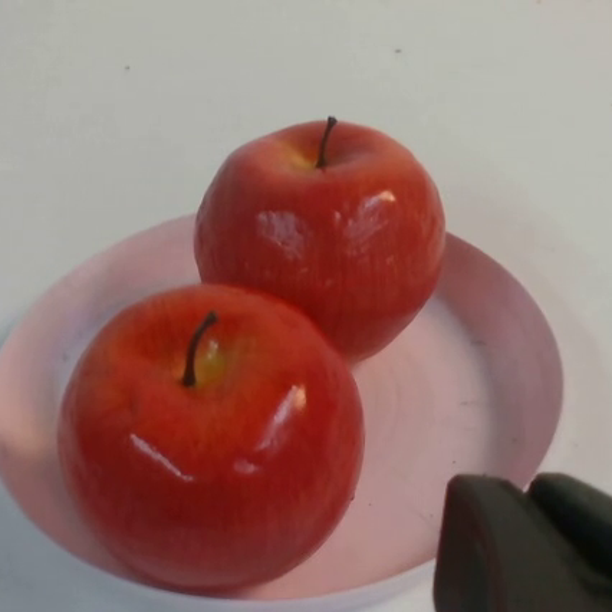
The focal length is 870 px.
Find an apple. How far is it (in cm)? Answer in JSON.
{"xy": [210, 424], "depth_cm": 20.8}
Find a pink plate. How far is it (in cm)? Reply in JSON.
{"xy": [463, 391], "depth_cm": 29.1}
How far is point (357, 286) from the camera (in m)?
0.257
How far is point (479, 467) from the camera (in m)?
0.268
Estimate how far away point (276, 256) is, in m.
0.259
